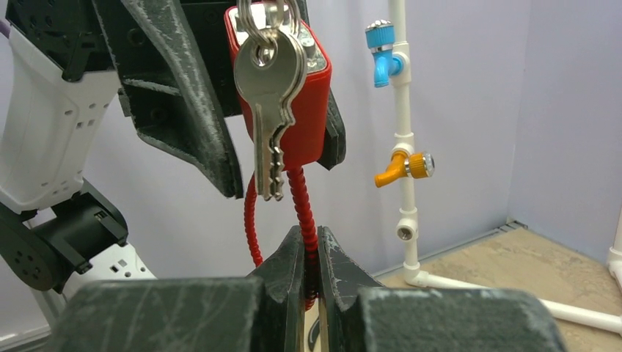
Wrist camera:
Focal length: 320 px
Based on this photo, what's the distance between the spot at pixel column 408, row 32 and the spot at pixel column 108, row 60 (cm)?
56.0
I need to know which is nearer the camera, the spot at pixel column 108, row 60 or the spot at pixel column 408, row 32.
spot at pixel column 108, row 60
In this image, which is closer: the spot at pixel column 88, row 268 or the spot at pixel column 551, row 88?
spot at pixel column 88, row 268
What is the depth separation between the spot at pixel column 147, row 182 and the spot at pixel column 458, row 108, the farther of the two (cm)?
18.4
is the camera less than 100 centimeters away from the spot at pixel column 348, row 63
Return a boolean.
True
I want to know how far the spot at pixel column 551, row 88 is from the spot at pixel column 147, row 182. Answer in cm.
85.8
